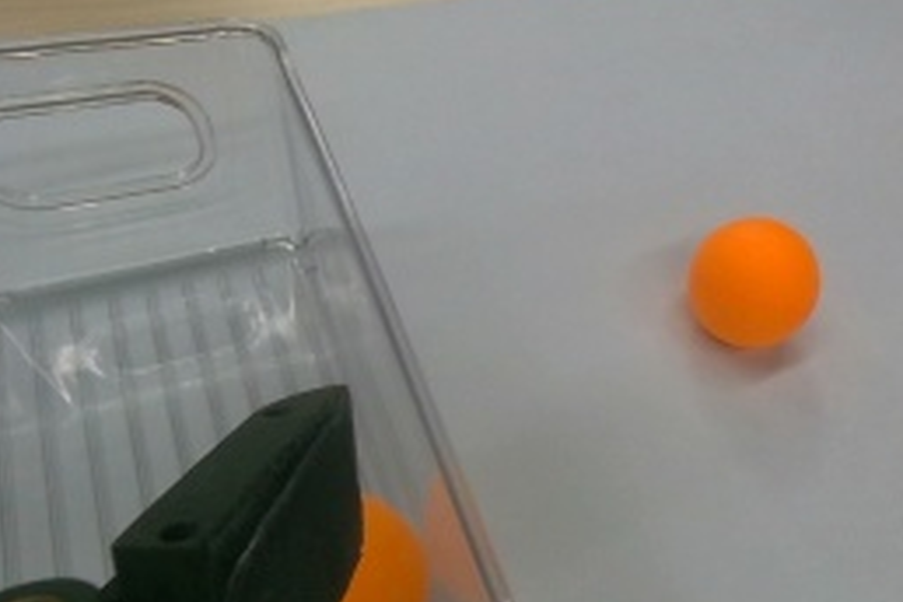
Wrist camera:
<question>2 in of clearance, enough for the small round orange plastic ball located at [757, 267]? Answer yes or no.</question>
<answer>Yes.</answer>
